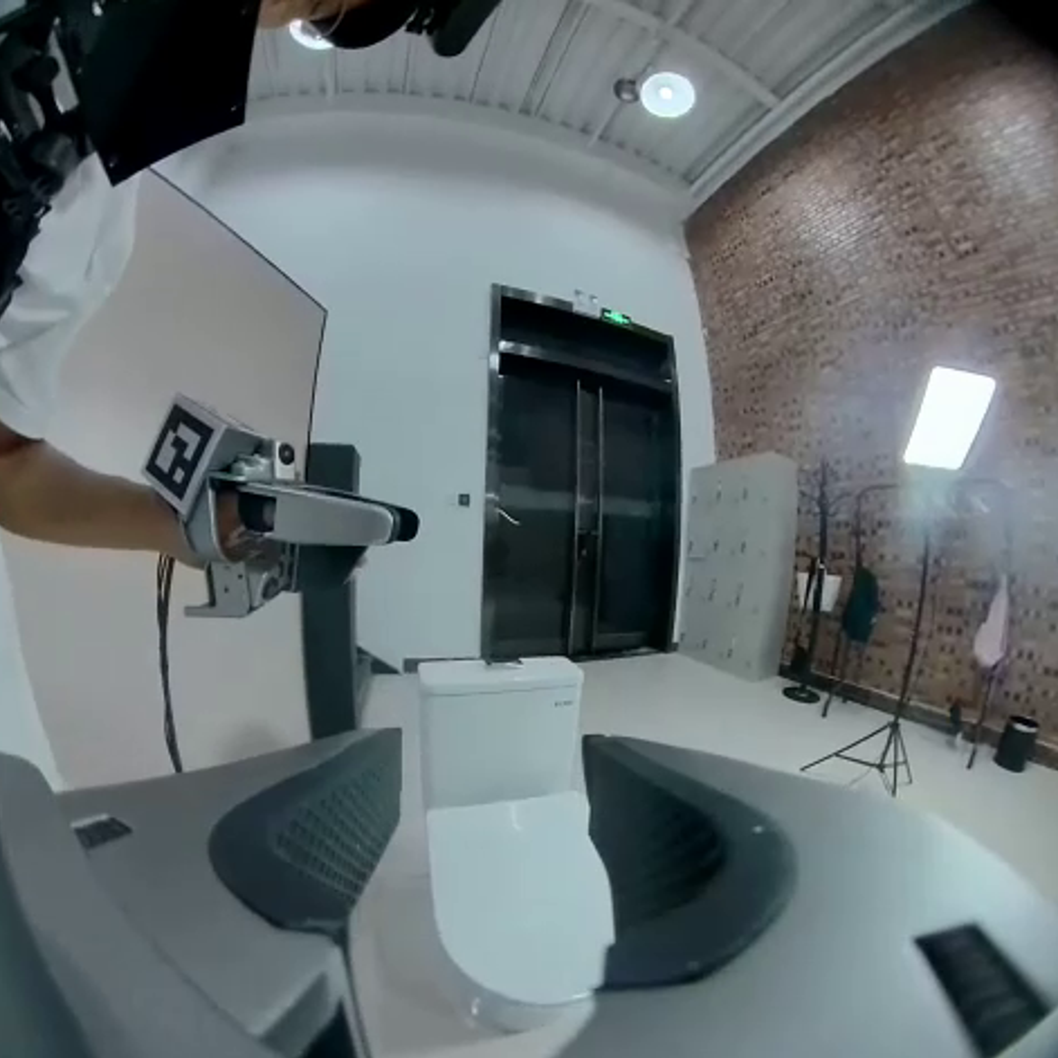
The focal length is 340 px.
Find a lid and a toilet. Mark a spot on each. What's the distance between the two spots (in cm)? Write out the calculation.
Lid: pixel (457, 677), depth ≈ 67.8 cm
Toilet: pixel (488, 724), depth ≈ 67.1 cm
Offset in the image plane ≈ 12.0 cm
Depth offset = 67.8 − 67.1 = 0.7 cm
Total distance = √(offset in the image plane² + depth offset²) = √(12.0² + 0.7²) = 12.0 cm
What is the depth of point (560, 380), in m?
2.788
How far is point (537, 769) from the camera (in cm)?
70.9
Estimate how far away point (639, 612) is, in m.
3.218
